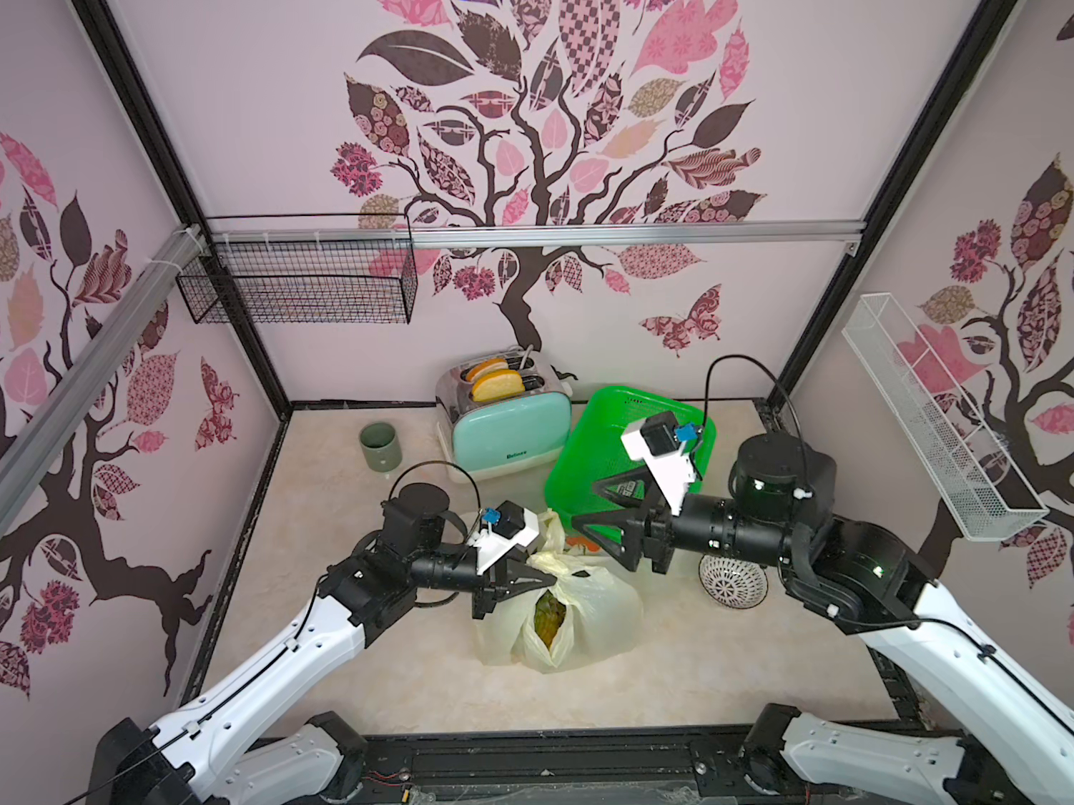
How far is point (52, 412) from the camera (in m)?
0.612
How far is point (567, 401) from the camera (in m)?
1.024
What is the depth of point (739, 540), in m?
0.468
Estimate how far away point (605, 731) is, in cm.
80.4
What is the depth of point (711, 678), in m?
0.838
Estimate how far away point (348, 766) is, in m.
0.653
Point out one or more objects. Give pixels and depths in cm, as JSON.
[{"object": "cream plastic bag orange print", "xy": [603, 610], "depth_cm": 65.5}, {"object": "mint green toaster", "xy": [480, 440], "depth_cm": 97.7}, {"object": "black base rail", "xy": [498, 773], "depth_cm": 76.3}, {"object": "green ceramic cup", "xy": [380, 443], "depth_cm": 106.3}]
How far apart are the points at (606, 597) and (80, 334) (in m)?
0.767
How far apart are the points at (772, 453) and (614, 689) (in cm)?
56.6
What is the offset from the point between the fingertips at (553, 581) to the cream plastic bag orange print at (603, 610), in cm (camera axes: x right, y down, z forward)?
6.2, 3.7, 0.0
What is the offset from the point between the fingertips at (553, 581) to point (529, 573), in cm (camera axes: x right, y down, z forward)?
-3.2, -1.7, -2.8
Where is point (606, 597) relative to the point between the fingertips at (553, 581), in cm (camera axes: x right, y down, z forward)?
6.6, 1.9, -0.2
